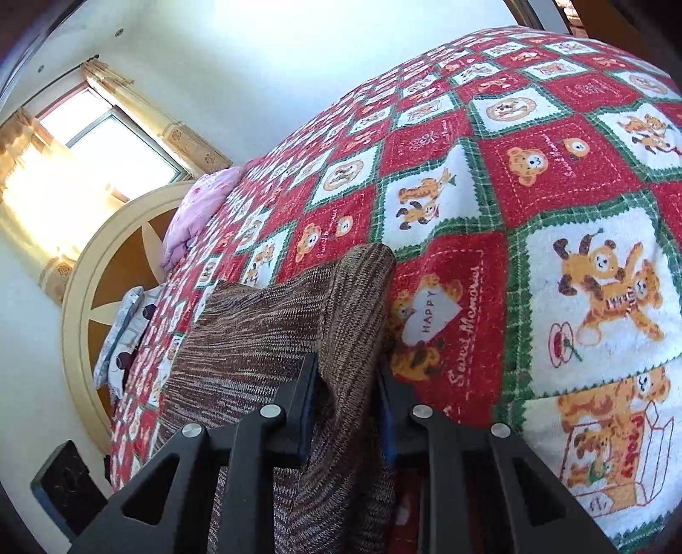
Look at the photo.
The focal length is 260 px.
[request] camera-to-spot at <285, 150> minus camera-to-spot at <289, 310> (millimetres)? Answer in JSON.
[reply] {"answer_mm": 573}
[request] Which of the spot at <148, 280> and the spot at <186, 152> is at the front, depth-wise? Answer in JSON.
[reply] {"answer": "spot at <148, 280>"}
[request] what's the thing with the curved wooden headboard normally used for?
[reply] sleeping or resting on
[request] Between the spot at <285, 150> and the knit garment @ <353, 307>, how far is it (millimetres)? Answer in JSON.
[reply] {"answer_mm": 772}
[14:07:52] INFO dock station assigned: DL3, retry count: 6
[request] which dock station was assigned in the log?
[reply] the assigned dock station was DL3.
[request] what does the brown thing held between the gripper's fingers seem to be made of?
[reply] knitted fabric or yarn
[request] Given the spot at <191, 411> and the knit garment @ <353, 307>, return the one farther from the camera. Answer in JSON.
[reply] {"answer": "spot at <191, 411>"}
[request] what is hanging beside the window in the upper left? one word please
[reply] curtain
